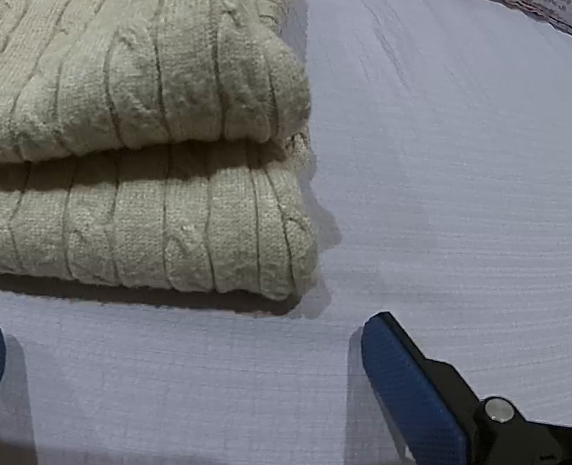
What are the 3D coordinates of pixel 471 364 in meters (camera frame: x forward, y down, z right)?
(0.125, 0.041, 0.061)

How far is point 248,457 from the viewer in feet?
0.33

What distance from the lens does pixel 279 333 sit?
0.12m

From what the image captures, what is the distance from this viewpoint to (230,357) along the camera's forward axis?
113mm

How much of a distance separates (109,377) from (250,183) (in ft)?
0.20

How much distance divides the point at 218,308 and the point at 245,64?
6.6 cm

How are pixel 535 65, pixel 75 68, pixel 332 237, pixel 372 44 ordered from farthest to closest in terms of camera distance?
pixel 535 65, pixel 372 44, pixel 332 237, pixel 75 68

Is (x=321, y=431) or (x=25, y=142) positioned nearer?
(x=25, y=142)

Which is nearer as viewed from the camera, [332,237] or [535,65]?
[332,237]

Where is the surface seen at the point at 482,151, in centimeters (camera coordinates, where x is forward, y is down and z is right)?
(18.0, -3.4, 9.1)

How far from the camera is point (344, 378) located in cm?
11.6

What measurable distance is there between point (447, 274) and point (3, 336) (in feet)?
0.45

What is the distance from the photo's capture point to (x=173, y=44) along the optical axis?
3.26 inches

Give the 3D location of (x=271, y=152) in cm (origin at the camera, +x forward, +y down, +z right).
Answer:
(10.8, -2.0, -0.3)

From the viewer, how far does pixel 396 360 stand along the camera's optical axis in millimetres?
100

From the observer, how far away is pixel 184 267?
10.1 cm

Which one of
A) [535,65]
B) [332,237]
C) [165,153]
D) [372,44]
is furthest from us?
[535,65]

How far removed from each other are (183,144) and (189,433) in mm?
74

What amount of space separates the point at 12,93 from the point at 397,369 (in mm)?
114

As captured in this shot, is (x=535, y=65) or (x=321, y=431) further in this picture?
(x=535, y=65)

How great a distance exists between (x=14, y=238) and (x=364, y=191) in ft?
0.37

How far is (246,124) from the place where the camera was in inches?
3.82

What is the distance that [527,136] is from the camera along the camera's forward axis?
0.642ft
